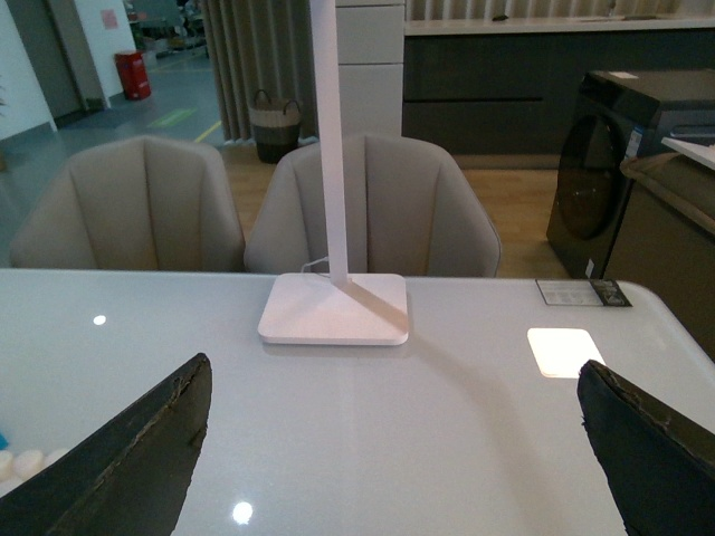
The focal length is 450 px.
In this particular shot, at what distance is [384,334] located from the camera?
0.64m

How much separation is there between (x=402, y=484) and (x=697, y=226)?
1.30 meters

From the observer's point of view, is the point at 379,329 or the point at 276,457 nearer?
the point at 276,457

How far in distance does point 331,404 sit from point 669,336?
51.1 cm

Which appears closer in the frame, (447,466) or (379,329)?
(447,466)

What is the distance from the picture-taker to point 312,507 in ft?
1.49

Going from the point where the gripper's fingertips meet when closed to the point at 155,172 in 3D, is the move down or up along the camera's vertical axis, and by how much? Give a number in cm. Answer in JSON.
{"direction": "up", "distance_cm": 24.5}

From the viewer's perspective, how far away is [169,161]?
0.96m

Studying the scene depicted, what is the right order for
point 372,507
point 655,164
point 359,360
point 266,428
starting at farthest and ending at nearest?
point 655,164 > point 359,360 > point 266,428 > point 372,507

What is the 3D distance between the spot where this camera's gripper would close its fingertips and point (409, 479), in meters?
0.43

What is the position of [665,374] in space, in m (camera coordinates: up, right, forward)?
(-0.136, 0.414, 0.593)

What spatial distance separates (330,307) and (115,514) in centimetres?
63.3

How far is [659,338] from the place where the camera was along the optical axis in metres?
0.65

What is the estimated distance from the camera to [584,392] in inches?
3.83

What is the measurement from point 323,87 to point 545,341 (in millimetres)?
476

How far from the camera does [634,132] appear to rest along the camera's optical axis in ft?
5.25

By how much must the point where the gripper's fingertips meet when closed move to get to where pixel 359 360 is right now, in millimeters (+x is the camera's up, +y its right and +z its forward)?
(-100, -6, 529)

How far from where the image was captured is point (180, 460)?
8.5 cm

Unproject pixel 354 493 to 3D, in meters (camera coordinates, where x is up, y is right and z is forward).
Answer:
(-0.231, -0.003, 0.465)

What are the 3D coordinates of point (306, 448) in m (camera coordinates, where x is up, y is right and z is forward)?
(-0.201, -0.059, 0.511)

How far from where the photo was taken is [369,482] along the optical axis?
474mm

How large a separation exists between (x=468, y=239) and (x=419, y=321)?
10.90 inches

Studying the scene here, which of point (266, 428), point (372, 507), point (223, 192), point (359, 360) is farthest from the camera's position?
point (223, 192)

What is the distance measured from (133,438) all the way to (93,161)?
3.543 feet

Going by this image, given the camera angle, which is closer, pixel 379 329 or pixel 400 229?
pixel 379 329

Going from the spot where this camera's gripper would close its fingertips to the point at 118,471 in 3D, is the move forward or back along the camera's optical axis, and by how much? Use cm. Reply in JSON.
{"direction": "back", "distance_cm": 3.4}

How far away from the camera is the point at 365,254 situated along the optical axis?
3.347 ft
